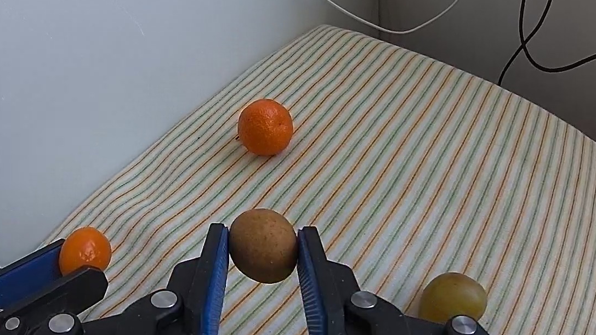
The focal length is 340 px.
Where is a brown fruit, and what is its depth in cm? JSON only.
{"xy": [264, 253], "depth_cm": 10.6}
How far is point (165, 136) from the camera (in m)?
0.27
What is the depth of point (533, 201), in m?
0.15
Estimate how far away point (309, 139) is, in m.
0.23
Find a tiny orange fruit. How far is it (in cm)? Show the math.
Position in the image: (264, 124)
Opposite edges: (265, 98), (265, 155)
Size in pixels = 155 − 98 = 57 px
Physical size ≈ 3.7 cm
Depth = focal length × physical size ÷ size in pixels = 340 × 3.7 ÷ 57 = 22.1 cm
